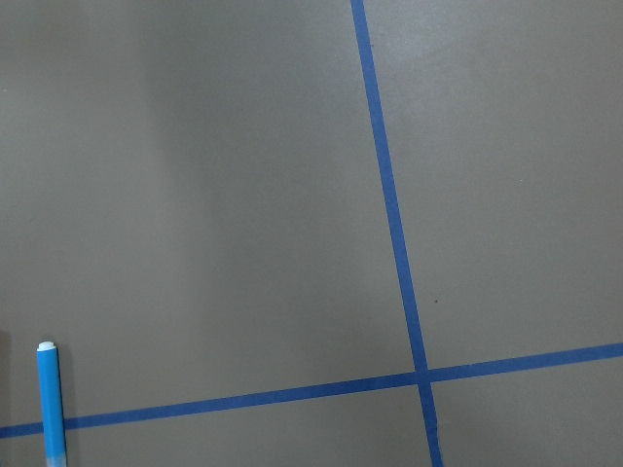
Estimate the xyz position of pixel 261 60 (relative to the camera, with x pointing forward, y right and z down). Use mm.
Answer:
(387, -43, -148)

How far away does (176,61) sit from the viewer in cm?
39.9

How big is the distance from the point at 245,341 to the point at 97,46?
30.0cm

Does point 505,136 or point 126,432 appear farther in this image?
point 126,432

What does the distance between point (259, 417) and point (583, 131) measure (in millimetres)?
345

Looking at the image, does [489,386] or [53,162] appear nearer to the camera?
[489,386]

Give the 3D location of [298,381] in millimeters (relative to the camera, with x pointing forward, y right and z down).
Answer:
(371, -11, 124)

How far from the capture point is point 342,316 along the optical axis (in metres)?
0.368

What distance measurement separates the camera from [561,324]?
13.49 inches

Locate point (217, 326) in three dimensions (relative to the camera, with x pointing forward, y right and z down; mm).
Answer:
(384, -80, 81)

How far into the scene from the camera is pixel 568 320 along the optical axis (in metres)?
0.342

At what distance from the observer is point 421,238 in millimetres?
361

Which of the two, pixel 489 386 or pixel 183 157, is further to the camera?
pixel 183 157

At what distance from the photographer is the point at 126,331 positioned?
39.6cm

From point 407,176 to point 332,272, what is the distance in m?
0.100

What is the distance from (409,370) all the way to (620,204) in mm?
205

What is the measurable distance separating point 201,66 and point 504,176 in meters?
0.272

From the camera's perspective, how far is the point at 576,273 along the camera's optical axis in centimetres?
34.2

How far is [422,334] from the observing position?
1.174 ft

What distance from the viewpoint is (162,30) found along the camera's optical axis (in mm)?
402

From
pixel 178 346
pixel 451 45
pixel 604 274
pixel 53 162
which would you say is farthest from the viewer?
pixel 53 162

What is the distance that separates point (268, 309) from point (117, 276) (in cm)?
14.1

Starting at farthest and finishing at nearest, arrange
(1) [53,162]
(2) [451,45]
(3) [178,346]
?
(1) [53,162], (3) [178,346], (2) [451,45]
